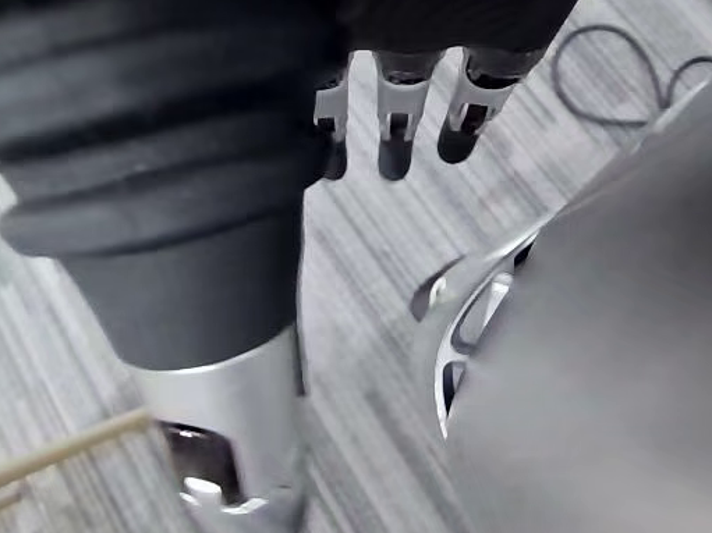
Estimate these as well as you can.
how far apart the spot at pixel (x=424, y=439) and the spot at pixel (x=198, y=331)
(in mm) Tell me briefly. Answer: About 565 mm, straight-line.
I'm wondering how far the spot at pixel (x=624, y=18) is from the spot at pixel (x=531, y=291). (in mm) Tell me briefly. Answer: approx 603 mm
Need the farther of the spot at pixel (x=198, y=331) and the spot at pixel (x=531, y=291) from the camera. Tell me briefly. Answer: Farther: the spot at pixel (x=531, y=291)
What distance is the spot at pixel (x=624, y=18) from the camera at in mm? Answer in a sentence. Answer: I'd estimate 558 mm.
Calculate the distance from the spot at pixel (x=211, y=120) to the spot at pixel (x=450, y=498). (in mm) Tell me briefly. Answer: Best guess: 613 mm.
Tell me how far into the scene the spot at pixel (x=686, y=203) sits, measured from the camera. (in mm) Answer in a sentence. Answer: The camera is 98 mm from the spot at pixel (x=686, y=203).
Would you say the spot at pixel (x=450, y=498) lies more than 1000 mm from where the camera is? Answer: No
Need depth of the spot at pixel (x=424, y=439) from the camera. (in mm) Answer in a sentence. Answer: It's about 568 mm away.
